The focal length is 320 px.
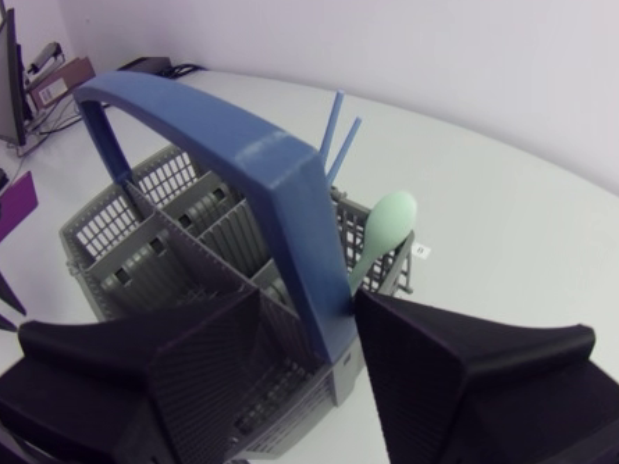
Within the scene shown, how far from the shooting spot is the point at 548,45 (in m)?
0.273

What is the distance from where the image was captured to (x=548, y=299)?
23.5 cm

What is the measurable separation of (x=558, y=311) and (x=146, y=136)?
688 millimetres

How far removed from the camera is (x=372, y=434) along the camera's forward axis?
7.55 inches

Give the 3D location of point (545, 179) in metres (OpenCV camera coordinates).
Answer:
(0.325, -0.066, 0.341)

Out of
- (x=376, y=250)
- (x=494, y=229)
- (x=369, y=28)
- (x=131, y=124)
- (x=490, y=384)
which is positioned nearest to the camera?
(x=490, y=384)

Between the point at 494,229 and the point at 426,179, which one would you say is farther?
the point at 426,179

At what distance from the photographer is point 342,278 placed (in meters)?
0.097

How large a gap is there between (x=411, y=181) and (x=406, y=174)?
0.014m

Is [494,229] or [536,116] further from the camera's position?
[536,116]

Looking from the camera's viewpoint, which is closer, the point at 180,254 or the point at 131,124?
the point at 180,254

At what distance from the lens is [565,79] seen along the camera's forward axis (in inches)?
11.29

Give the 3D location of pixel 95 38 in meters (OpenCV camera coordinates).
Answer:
(-1.189, -1.044, 1.193)

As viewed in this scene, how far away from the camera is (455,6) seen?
1.069 ft

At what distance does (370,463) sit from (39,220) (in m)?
0.598

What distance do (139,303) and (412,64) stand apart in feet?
1.630

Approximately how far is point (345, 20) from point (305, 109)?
0.178 m

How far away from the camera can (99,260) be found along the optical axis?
0.195 metres

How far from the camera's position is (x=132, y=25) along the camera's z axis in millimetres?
879

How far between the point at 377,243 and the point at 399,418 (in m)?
0.106

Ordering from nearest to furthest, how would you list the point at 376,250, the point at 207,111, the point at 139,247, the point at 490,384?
the point at 490,384, the point at 207,111, the point at 376,250, the point at 139,247

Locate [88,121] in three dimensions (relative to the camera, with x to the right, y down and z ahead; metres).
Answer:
(-0.157, -0.075, 0.174)

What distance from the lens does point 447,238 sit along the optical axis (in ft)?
0.993
